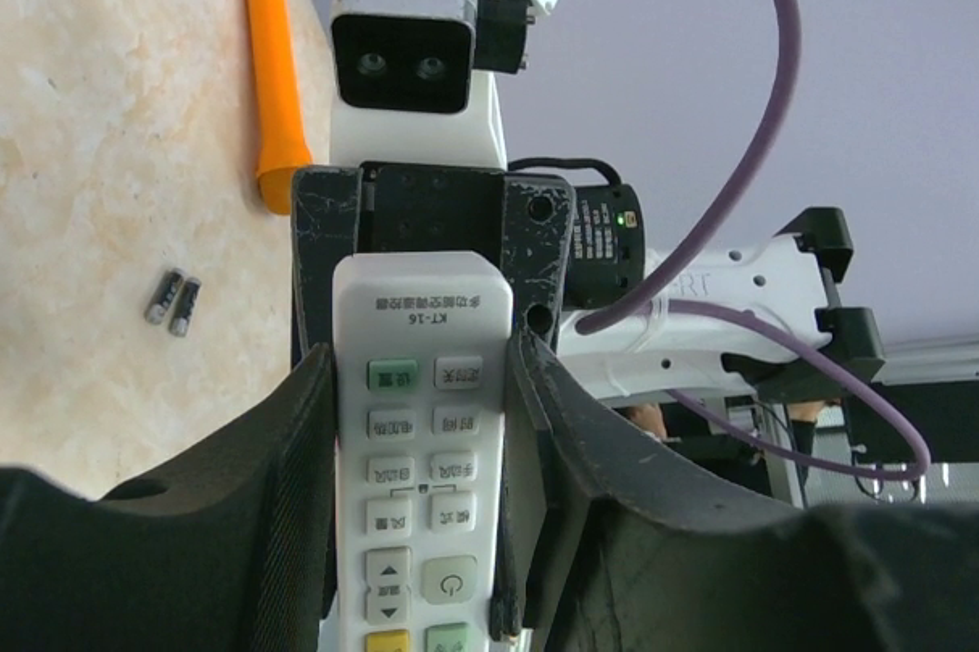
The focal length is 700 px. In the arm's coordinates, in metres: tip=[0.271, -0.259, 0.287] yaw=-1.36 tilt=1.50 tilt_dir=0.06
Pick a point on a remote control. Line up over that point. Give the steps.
Remote control: pixel (421, 304)
Going straight down, the gripper lands at: (430, 355)
Offset right in the picture ≈ -0.017 m
Offset up in the picture ≈ 0.003 m
Picture right, in the arm's axes = (cos(yaw), sin(yaw)) = (cos(-1.36), sin(-1.36)) = (0.209, -0.978)
Picture up, in the arm's axes = (-sin(yaw), cos(yaw)) = (0.978, 0.209)
Move = offset right × picture right + offset up × picture up = -0.017 × (0.209, -0.978) + 0.003 × (0.978, 0.209) = (-0.001, 0.017) m
Target = tip + move = (0.271, -0.259) + (-0.001, 0.017) = (0.270, -0.242) m
Length of the move = √((-0.001)² + 0.017²) = 0.017 m
Already lined up (within 0.02 m)? 0.017 < 0.02, so yes
